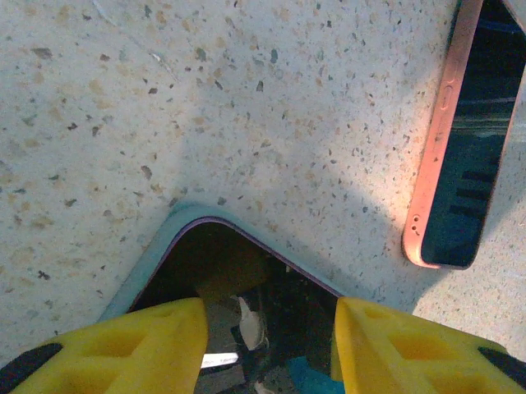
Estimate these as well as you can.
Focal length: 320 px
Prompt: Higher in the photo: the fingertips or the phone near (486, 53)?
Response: The phone near (486, 53) is higher in the photo.

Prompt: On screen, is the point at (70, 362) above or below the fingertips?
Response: In the image, the point at (70, 362) is below the fingertips.

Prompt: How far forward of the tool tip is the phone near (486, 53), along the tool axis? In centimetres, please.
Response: 12.1 cm ahead.

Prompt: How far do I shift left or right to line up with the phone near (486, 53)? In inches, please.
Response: About 4.6 in to the right, I think.

